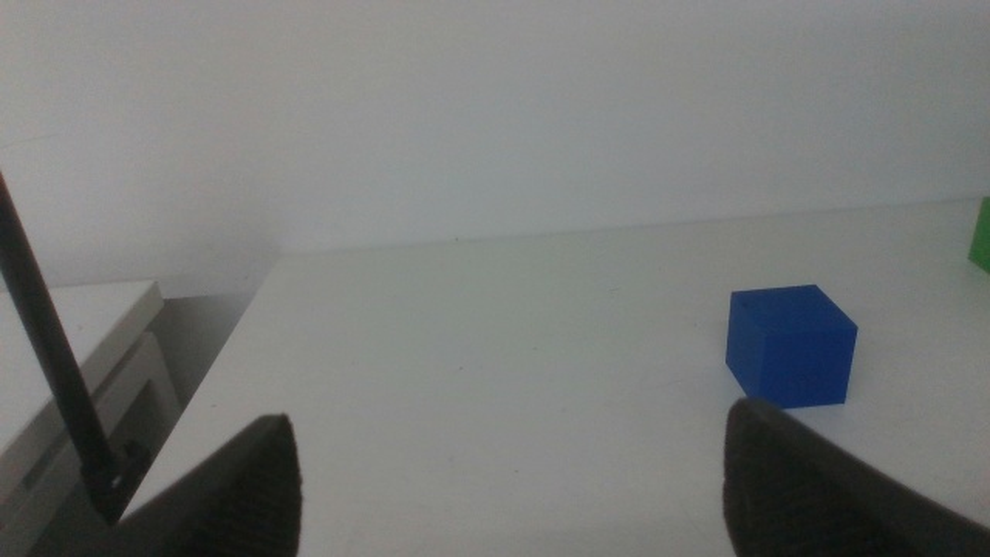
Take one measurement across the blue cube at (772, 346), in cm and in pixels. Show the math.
Actual size: about 7.0 cm
Edges: (727, 346), (853, 346)
Size in pixels = 853 - 727 = 126 px
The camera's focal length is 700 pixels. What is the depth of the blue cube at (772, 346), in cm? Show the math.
Depth = focal length * actual size / size in pixels = 700 * 7.0 / 126 = 38.9 cm
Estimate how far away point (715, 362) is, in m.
0.45
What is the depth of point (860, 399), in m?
0.40
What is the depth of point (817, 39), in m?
0.58
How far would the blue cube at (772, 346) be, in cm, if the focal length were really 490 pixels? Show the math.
Depth = focal length * actual size / size in pixels = 490 * 7.0 / 126 = 27.2 cm
